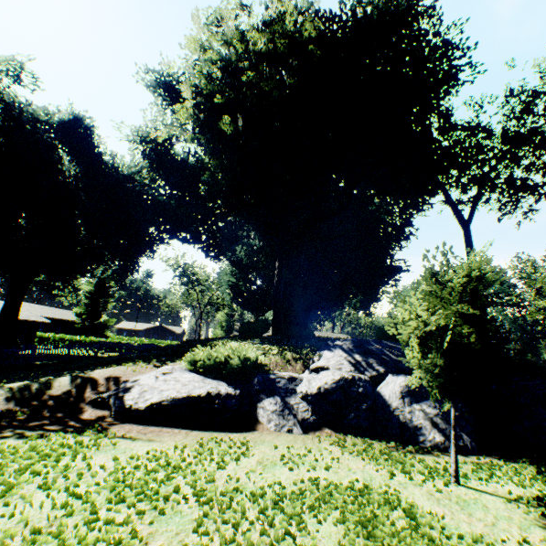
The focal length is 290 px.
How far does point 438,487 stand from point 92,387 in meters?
9.97

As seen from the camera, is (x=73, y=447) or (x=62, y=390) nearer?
(x=73, y=447)

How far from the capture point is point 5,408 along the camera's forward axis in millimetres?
7939

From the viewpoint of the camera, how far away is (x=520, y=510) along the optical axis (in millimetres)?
5067

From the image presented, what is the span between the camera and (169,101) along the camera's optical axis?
29.8 metres

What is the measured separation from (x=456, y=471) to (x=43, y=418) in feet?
32.3

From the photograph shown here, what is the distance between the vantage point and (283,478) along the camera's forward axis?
5419mm

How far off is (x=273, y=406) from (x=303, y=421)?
975 mm

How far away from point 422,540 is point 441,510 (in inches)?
47.9

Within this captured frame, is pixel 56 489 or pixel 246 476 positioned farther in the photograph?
pixel 246 476

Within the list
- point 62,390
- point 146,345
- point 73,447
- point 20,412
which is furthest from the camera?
point 146,345

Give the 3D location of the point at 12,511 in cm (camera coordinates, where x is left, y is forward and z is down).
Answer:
(325, 362, 298)

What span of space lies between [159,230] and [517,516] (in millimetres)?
26809

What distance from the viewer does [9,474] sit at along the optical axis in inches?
183

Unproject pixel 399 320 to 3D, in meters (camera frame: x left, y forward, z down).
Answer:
(-2.79, 6.44, 1.06)

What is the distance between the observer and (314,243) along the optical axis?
36223 mm

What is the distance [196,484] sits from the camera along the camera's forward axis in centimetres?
474

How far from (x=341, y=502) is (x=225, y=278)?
37766 millimetres

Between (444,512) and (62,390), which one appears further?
(62,390)

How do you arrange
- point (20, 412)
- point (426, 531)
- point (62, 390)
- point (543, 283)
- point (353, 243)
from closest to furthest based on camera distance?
point (426, 531)
point (20, 412)
point (62, 390)
point (353, 243)
point (543, 283)

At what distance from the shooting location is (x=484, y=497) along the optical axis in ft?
17.9

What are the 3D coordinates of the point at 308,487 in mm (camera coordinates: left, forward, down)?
(-624, 5060, 3739)

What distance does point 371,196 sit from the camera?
2961cm
